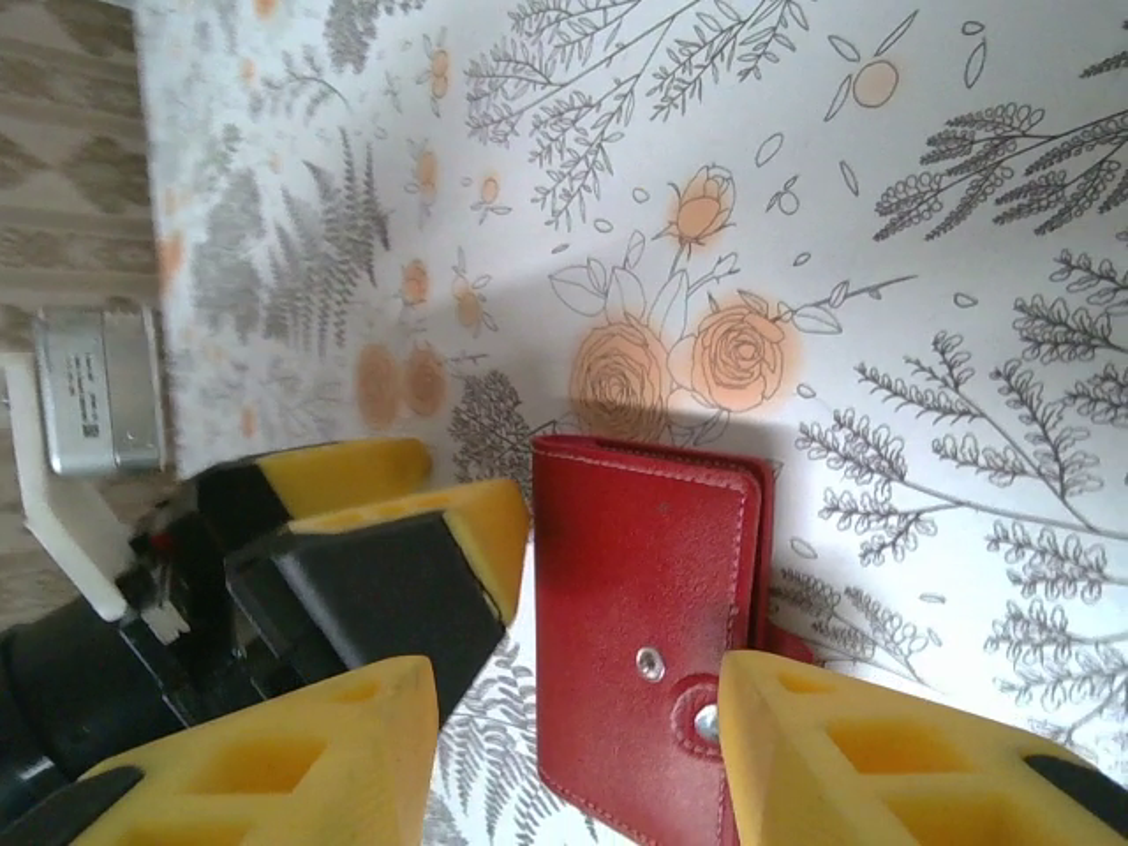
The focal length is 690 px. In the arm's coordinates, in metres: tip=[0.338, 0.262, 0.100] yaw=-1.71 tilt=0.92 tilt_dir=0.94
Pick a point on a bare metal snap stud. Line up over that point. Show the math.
Bare metal snap stud: at (653, 668)
Spot straight below the gripper: (871, 567)
Gap right in the image ≈ -0.045 m
Gap up in the image ≈ -0.031 m
Image right, in the arm's axes = (cos(yaw), sin(yaw)) = (cos(-1.71), sin(-1.71)) = (-0.139, -0.990)
Image up, in the arm's axes = (-sin(yaw), cos(yaw)) = (0.990, -0.139)
Move = gap right * image right + gap up * image up = -0.045 * (-0.139, -0.990) + (-0.031) * (0.990, -0.139) = (-0.024, 0.049) m
Goal = tip + move = (0.338, 0.262) + (-0.024, 0.049) = (0.314, 0.311) m
Length of the move = sqrt((-0.024)^2 + 0.049^2) = 0.055 m
Lined up before the move (within 0.02 m)? 0.055 >= 0.02, so no
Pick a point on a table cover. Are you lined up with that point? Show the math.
Table cover: at (813, 237)
Spot straight below the gripper: (871, 567)
Gap right in the image ≈ -0.012 m
Gap up in the image ≈ 0.073 m
Image right, in the arm's axes = (cos(yaw), sin(yaw)) = (cos(-1.71), sin(-1.71)) = (-0.139, -0.990)
Image up, in the arm's axes = (-sin(yaw), cos(yaw)) = (0.990, -0.139)
Move = gap right * image right + gap up * image up = -0.012 * (-0.139, -0.990) + 0.073 * (0.990, -0.139) = (0.074, 0.002) m
Goal = tip + move = (0.338, 0.262) + (0.074, 0.002) = (0.412, 0.264) m
Length of the move = sqrt(0.074^2 + 0.002^2) = 0.074 m
Lined up (within 0.02 m)? 0.074 >= 0.02, so no
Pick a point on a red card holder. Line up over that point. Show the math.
Red card holder: at (653, 536)
Spot straight below the gripper: (871, 567)
Gap right in the image ≈ -0.045 m
Gap up in the image ≈ 0.004 m
Image right, in the arm's axes = (cos(yaw), sin(yaw)) = (cos(-1.71), sin(-1.71)) = (-0.139, -0.990)
Image up, in the arm's axes = (-sin(yaw), cos(yaw)) = (0.990, -0.139)
Move = gap right * image right + gap up * image up = -0.045 * (-0.139, -0.990) + 0.004 * (0.990, -0.139) = (0.010, 0.044) m
Goal = tip + move = (0.338, 0.262) + (0.010, 0.044) = (0.348, 0.306) m
Length of the move = sqrt(0.010^2 + 0.044^2) = 0.045 m
Lined up before the move (within 0.02 m)? 0.045 >= 0.02, so no
